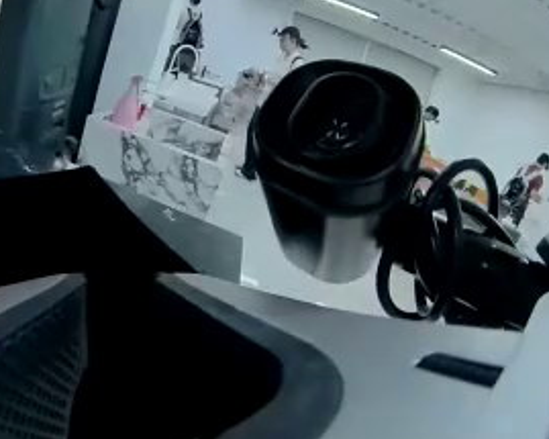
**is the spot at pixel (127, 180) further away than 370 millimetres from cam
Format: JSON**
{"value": true}

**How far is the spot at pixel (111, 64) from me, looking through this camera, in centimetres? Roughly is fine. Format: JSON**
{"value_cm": 112}

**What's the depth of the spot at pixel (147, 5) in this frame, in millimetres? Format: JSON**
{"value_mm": 1027}

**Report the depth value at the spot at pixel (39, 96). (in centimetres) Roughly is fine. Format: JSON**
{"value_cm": 76}

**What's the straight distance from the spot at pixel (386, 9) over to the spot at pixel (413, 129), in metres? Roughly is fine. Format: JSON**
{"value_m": 5.30}

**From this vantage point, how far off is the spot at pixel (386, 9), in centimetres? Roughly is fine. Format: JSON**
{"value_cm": 417}

